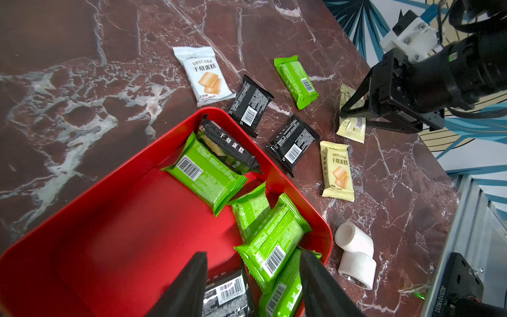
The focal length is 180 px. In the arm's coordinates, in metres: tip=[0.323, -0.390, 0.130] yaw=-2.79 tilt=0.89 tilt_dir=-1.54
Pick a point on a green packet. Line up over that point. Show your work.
Green packet: at (198, 169)
Spot straight below the gripper: (215, 243)
Offset right in the image ≈ -0.026 m
Offset up in the image ≈ 0.070 m
Image right, in the arm's axes = (cos(yaw), sin(yaw)) = (cos(-2.79), sin(-2.79)) = (-0.939, -0.344)
Image up, in the arm's axes = (-sin(yaw), cos(yaw)) = (0.344, -0.939)
Move = offset right × image right + offset up × image up = -0.026 × (-0.939, -0.344) + 0.070 × (0.344, -0.939) = (0.048, -0.057) m
Target = tip + move = (0.323, -0.390) + (0.048, -0.057) = (0.371, -0.447) m
Distance to move = √(0.048² + (-0.057)²) = 0.075 m
Lined up already (within 0.02 m)? 0.075 ≥ 0.02, so no
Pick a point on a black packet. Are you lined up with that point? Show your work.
Black packet: at (252, 99)
Spot straight below the gripper: (215, 243)
Offset right in the image ≈ 0.037 m
Offset up in the image ≈ 0.174 m
Image right, in the arm's axes = (cos(yaw), sin(yaw)) = (cos(-2.79), sin(-2.79)) = (-0.939, -0.344)
Image up, in the arm's axes = (-sin(yaw), cos(yaw)) = (0.344, -0.939)
Move = offset right × image right + offset up × image up = 0.037 × (-0.939, -0.344) + 0.174 × (0.344, -0.939) = (0.025, -0.176) m
Target = tip + move = (0.323, -0.390) + (0.025, -0.176) = (0.348, -0.566) m
Distance to move = √(0.025² + (-0.176)²) = 0.178 m
Lined up (within 0.02 m)? 0.178 ≥ 0.02, so no
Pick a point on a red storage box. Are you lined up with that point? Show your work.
Red storage box: at (99, 261)
Spot straight below the gripper: (215, 243)
Offset right in the image ≈ -0.100 m
Offset up in the image ≈ -0.011 m
Image right, in the arm's axes = (cos(yaw), sin(yaw)) = (cos(-2.79), sin(-2.79)) = (-0.939, -0.344)
Image up, in the arm's axes = (-sin(yaw), cos(yaw)) = (0.344, -0.939)
Move = offset right × image right + offset up × image up = -0.100 × (-0.939, -0.344) + (-0.011) × (0.344, -0.939) = (0.090, 0.045) m
Target = tip + move = (0.323, -0.390) + (0.090, 0.045) = (0.413, -0.345) m
Distance to move = √(0.090² + 0.045²) = 0.101 m
Lined up (within 0.02 m)? 0.101 ≥ 0.02, so no
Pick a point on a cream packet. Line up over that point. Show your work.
Cream packet: at (198, 60)
Spot straight below the gripper: (215, 243)
Offset right in the image ≈ -0.041 m
Offset up in the image ≈ 0.212 m
Image right, in the arm's axes = (cos(yaw), sin(yaw)) = (cos(-2.79), sin(-2.79)) = (-0.939, -0.344)
Image up, in the arm's axes = (-sin(yaw), cos(yaw)) = (0.344, -0.939)
Move = offset right × image right + offset up × image up = -0.041 × (-0.939, -0.344) + 0.212 × (0.344, -0.939) = (0.111, -0.185) m
Target = tip + move = (0.323, -0.390) + (0.111, -0.185) = (0.434, -0.575) m
Distance to move = √(0.111² + (-0.185)²) = 0.216 m
Lined up already (within 0.02 m)? 0.216 ≥ 0.02, so no
